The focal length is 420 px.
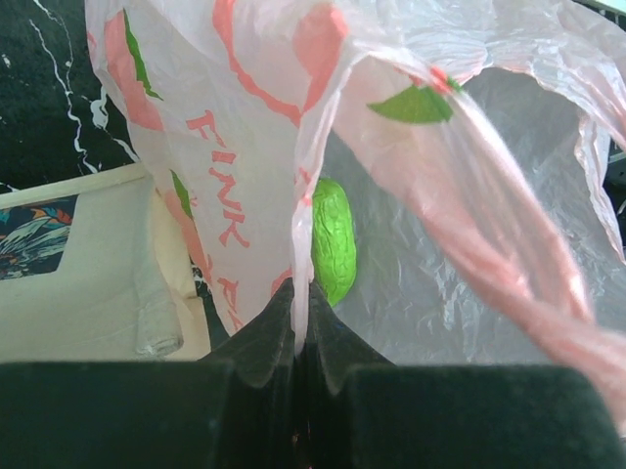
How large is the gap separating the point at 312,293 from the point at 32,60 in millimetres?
286

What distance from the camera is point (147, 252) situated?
0.584 ft

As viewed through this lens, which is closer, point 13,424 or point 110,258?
point 13,424

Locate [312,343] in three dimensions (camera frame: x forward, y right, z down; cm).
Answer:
(9.1, 0.0, 2.3)

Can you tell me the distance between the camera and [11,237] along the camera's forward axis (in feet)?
0.780

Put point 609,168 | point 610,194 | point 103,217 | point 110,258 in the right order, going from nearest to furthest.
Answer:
1. point 110,258
2. point 103,217
3. point 610,194
4. point 609,168

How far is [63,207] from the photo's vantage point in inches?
10.64

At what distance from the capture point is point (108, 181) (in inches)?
12.50

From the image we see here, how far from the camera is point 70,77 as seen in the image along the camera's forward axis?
0.298 meters

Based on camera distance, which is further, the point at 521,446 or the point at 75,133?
the point at 75,133

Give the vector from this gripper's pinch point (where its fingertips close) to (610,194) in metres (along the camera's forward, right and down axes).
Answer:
(0.360, 0.363, -0.067)

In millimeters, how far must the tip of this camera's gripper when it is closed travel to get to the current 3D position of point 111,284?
89

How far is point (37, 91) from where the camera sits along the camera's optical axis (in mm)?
294

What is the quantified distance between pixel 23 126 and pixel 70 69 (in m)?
0.053

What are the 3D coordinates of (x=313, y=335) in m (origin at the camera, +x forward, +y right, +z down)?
(0.093, 0.000, 0.022)

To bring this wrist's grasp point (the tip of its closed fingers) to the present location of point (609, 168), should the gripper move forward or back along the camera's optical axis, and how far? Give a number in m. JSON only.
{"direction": "forward", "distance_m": 0.396}

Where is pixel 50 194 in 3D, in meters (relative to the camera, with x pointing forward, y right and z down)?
(0.298, -0.188, -0.028)

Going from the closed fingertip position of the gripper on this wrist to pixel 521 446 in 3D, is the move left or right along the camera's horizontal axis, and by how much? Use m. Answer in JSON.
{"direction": "right", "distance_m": 0.019}

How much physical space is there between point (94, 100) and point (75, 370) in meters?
0.329

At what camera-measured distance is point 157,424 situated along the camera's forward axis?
0.098ft

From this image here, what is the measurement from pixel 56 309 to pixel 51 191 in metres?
0.166

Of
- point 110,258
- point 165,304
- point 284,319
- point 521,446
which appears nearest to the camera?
point 521,446

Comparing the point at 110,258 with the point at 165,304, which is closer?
the point at 165,304

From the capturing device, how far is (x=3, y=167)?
304 mm

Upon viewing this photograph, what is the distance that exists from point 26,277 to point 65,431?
0.206 meters

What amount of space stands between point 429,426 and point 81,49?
344mm

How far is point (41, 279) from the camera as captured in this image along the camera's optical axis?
195 millimetres
